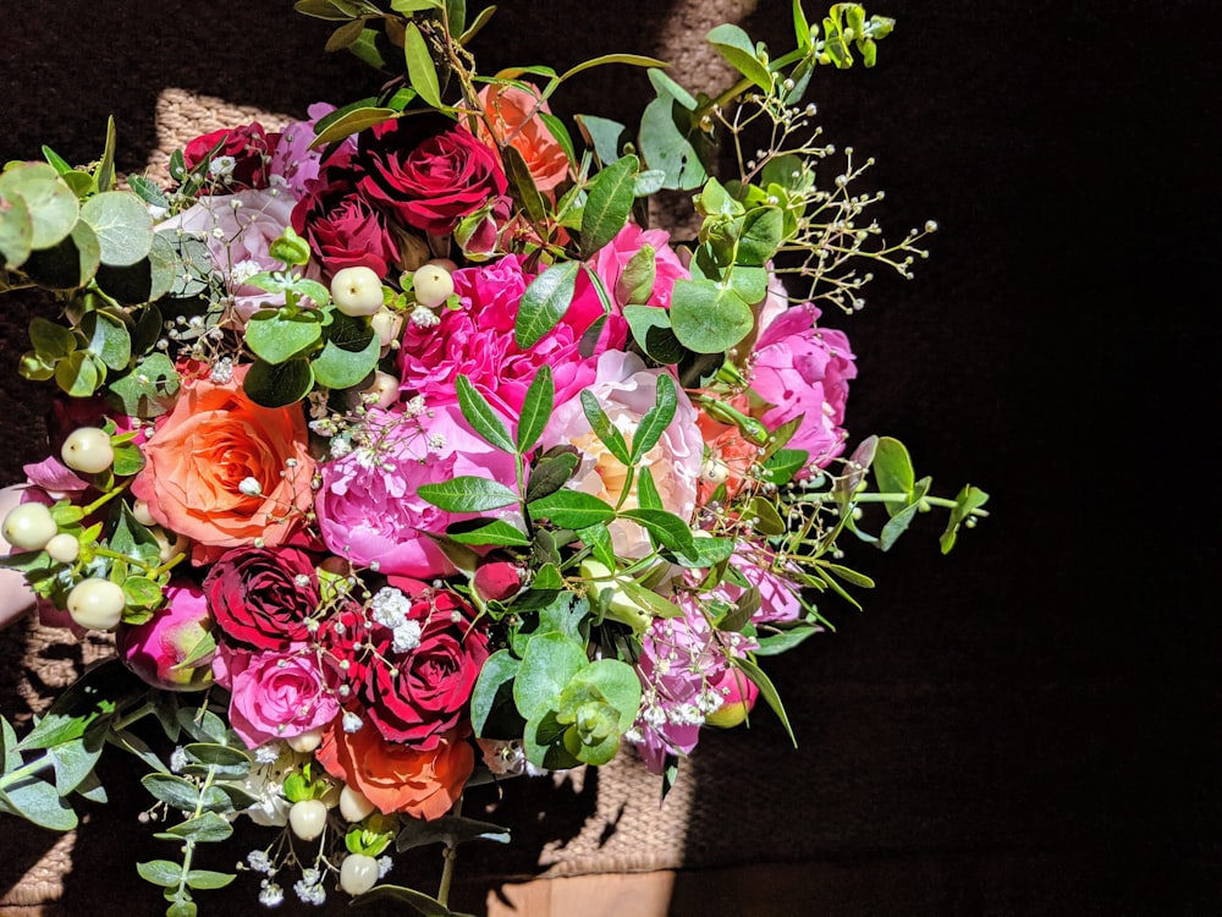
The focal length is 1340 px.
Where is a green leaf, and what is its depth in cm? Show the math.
Pixel: (447, 832)
Opposite edges: (396, 835), (508, 829)
Apparent size = sqrt((508 - 396)**2 + (835 - 829)**2) = 112 px
True size ~ 4.8 cm
Distance = focal length * true size / apparent size = 1340 * 4.8 / 112 = 57.4 cm
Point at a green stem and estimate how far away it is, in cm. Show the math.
Pixel: (887, 498)
Opposite edges: (794, 498), (987, 512)
Apparent size = sqrt((987 - 794)**2 + (512 - 498)**2) = 194 px
True size ~ 9.1 cm
Distance = focal length * true size / apparent size = 1340 * 9.1 / 194 = 62.9 cm
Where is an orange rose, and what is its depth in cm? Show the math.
Pixel: (227, 470)
Opposite edges: (157, 430), (306, 509)
Apparent size = sqrt((306 - 157)**2 + (509 - 430)**2) = 169 px
True size ~ 6.4 cm
Distance = focal length * true size / apparent size = 1340 * 6.4 / 169 = 50.7 cm
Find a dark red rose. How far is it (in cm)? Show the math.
Pixel: (423, 668)
Opposite edges: (400, 741), (446, 591)
Apparent size = sqrt((446 - 400)**2 + (741 - 591)**2) = 157 px
True size ~ 6.0 cm
Distance = focal length * true size / apparent size = 1340 * 6.0 / 157 = 51.2 cm
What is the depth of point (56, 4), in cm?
69.0
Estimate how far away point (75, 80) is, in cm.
69.3
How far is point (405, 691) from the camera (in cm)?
51.0
